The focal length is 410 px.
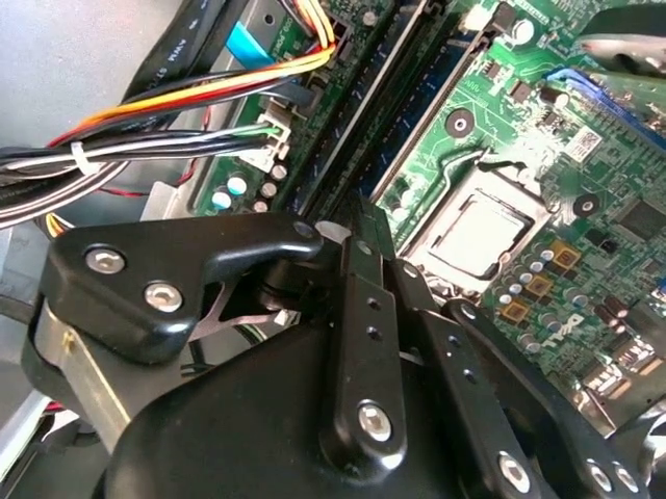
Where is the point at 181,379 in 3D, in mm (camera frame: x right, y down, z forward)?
(-25, 23, 69)

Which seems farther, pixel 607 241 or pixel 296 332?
pixel 607 241

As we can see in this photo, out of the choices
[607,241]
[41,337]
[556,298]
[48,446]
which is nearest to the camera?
[41,337]

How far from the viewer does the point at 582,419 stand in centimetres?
9.1

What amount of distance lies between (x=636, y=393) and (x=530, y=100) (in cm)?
17.9

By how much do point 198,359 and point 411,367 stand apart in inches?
7.14

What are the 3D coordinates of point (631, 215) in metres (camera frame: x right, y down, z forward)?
(0.140, -0.014, 0.191)

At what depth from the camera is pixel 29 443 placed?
0.524 ft

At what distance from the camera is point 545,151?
175mm

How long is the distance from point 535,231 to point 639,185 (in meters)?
0.05

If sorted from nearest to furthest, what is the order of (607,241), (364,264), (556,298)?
1. (364,264)
2. (607,241)
3. (556,298)

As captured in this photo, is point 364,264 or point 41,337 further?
point 364,264

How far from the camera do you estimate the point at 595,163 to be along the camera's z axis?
178 mm

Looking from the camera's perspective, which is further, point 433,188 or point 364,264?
point 433,188

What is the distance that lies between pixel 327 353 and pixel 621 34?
0.12 m

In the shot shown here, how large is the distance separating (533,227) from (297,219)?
124 mm

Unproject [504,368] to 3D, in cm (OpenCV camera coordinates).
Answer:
(4.3, 3.0, 10.1)

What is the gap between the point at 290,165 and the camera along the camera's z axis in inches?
6.51

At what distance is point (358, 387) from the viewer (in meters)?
0.07

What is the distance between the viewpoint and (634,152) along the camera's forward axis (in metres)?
0.18

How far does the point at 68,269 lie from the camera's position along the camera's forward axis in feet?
0.22

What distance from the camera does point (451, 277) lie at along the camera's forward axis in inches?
7.85

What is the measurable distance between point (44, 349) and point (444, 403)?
0.07 meters
